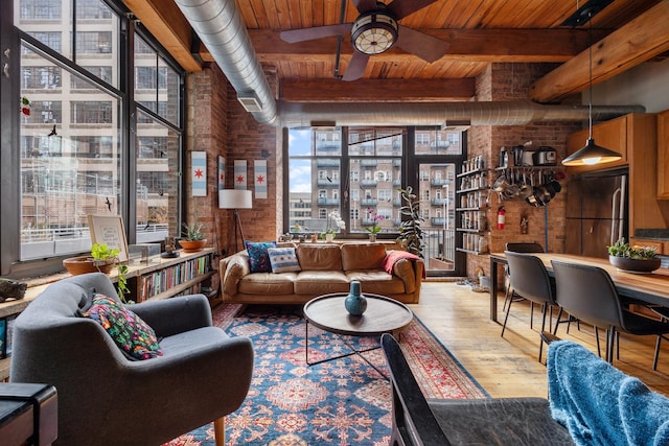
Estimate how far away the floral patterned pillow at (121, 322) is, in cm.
132.8
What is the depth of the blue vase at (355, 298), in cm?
226.8
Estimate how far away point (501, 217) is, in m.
4.43
